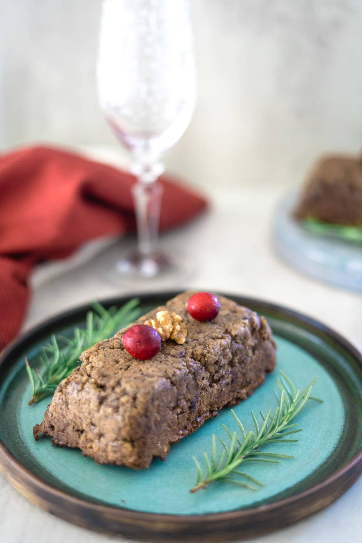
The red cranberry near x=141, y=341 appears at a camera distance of 38.0cm.
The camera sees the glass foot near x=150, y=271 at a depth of 58.1cm.
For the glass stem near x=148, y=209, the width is 1.8cm.
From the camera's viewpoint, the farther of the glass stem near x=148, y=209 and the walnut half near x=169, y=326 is the glass stem.
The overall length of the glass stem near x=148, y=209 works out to 6.2cm.
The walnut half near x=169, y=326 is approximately 1.8cm in width.
